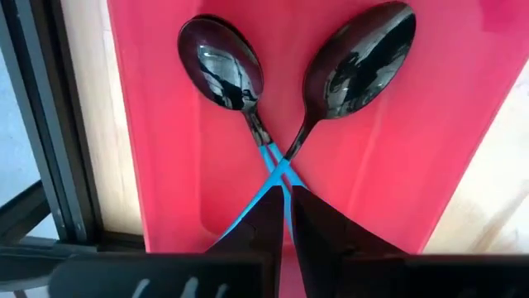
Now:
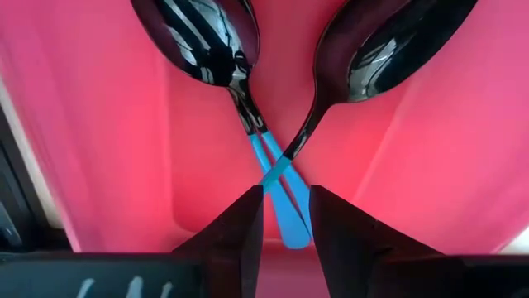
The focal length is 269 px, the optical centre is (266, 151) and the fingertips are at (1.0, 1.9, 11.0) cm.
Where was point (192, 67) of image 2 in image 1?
[217, 97]
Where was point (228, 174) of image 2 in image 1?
[244, 180]
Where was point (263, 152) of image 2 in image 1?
[270, 160]
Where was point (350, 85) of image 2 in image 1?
[328, 106]
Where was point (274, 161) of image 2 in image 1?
[276, 167]
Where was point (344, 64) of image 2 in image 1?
[322, 90]
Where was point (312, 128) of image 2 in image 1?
[303, 140]
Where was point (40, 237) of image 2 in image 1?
[99, 237]
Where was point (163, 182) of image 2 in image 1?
[193, 189]
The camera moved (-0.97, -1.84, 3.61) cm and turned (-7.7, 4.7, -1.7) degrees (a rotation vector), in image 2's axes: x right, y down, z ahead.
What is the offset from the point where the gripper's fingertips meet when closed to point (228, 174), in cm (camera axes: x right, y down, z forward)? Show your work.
Match in image 1: (244, 180)
Lens distortion: small
Without the rotation = (244, 180) rotated by (7.7, -4.7, 1.7) degrees = (221, 143)
Disparity in y = 143 - 174 = -31 px
Pixels from centre = 143 - 151 = -8 px
Depth = (focal length * move down - pixels from centre * move ahead) / disparity = (269 * (-1.84) - (-8) * 3.61) / (-31) = (-494.96 - (-28.88)) / (-31) = -466.08 / (-31) = 15.0 cm
Right of the camera = (x - centre x) * depth / focal length = (228 - 266) * 15.0 / 269 = -2.1 cm
Down from the camera = (y - centre y) * depth / focal length = (174 - 151) * 15.0 / 269 = 1.3 cm
From the fingertips = (right, down, depth) - fingertips = (-2.1, 1.3, 15.0) - (1.0, 1.9, 11.0) = (-3.1, -0.6, 4.0) cm
Between the fingers? no
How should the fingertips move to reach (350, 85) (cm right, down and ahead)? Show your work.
Match in image 1: (328, 106)
Lens distortion: small
Without the rotation = (328, 106) rotated by (7.7, -4.7, 1.7) degrees = (309, 70)
Disparity in x = 309 - 350 = -41 px
Pixels from centre = 309 - 266 = 43 px
Depth = (focal length * move right - pixels from centre * move ahead) / disparity = (269 * (-0.97) - 43 * 3.61) / (-41) = (-260.93 - 155.23) / (-41) = -416.16 / (-41) = 10.2 cm
Right of the camera = (x - centre x) * depth / focal length = (350 - 266) * 10.2 / 269 = 3.2 cm
Down from the camera = (y - centre y) * depth / focal length = (85 - 151) * 10.2 / 269 = -2.5 cm
From the fingertips = (right, down, depth) - fingertips = (3.2, -2.5, 10.2) - (1.0, 1.9, 11.0) = (2.2, -4.4, -0.8) cm
Between the fingers? no
